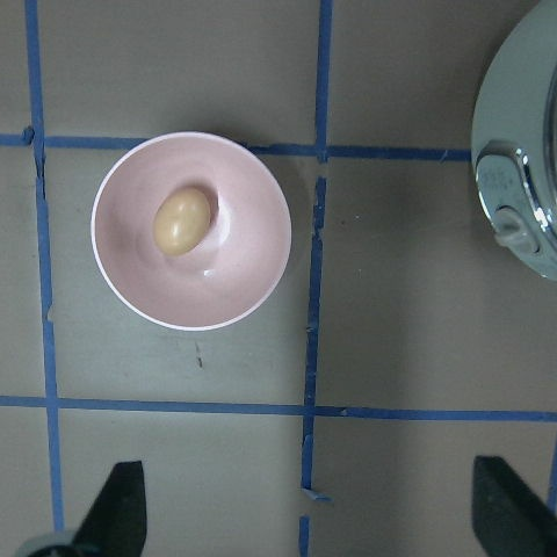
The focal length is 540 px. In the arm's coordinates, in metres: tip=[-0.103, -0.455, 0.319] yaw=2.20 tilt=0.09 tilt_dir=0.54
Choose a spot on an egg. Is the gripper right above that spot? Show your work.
Egg: pixel (181, 225)
Spot straight below the gripper: (280, 274)
Error right in the image ≈ -0.080 m
Error up in the image ≈ 0.047 m
Image right, in the arm's axes = (cos(yaw), sin(yaw)) = (cos(2.20), sin(2.20)) = (-0.589, 0.808)
Image up, in the arm's axes = (-sin(yaw), cos(yaw)) = (-0.808, -0.589)
Move = error right × image right + error up × image up = -0.080 × (-0.589, 0.808) + 0.047 × (-0.808, -0.589) = (0.009, -0.092) m
New position = tip + move = (-0.103, -0.455) + (0.009, -0.092) = (-0.094, -0.547) m
Length of the move = √(0.009² + (-0.092)²) = 0.092 m
Lined up (within 0.02 m)? 0.092 ≥ 0.02, so no
